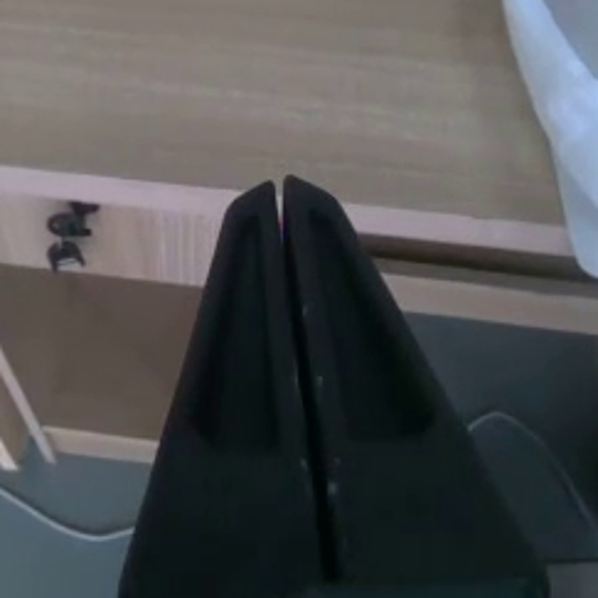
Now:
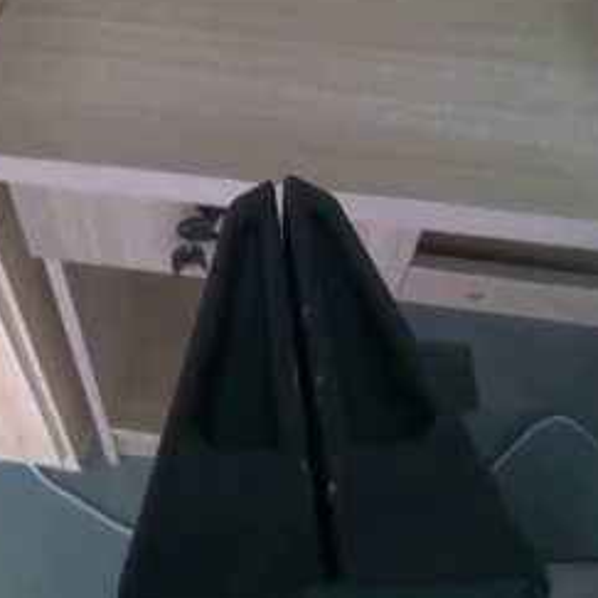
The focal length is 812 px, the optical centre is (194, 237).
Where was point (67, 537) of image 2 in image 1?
[4, 535]
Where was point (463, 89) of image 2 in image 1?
[333, 84]
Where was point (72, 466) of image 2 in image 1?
[8, 464]
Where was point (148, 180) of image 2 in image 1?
[12, 176]
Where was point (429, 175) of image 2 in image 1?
[288, 169]
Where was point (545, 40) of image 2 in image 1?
[421, 35]
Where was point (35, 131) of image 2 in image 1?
out of view
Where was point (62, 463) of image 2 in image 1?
out of view
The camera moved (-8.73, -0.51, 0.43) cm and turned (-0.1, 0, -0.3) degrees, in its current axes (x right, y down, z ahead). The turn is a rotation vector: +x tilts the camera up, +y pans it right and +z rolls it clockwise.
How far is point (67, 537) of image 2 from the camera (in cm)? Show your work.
In image 1: (4, 535)
Lens distortion: small
Corrected for the turn = (4, 535) rotated by (0.1, 0, 0.3) degrees = (3, 532)
Shift in x = 3 − 67 = -64 px
Pixels from centre = 3 − 194 = -191 px
Depth = (focal length × move right − pixels from centre × move ahead) ÷ shift = (812 × (-8.73) − (-191) × 0.43) ÷ (-64) = (-7088.76 − (-82.13)) ÷ (-64) = -7006.63 ÷ (-64) = 109.5 cm
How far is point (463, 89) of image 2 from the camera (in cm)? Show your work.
In image 1: (333, 84)
Lens distortion: small
Corrected for the turn = (333, 84) rotated by (0.1, 0, 0.3) degrees = (334, 83)
Shift in x = 334 − 463 = -129 px
Pixels from centre = 334 − 194 = 140 px
Depth = (focal length × move right − pixels from centre × move ahead) ÷ shift = (812 × (-8.73) − 140 × 0.43) ÷ (-129) = (-7088.76 − 60.2) ÷ (-129) = -7148.96 ÷ (-129) = 55.4 cm
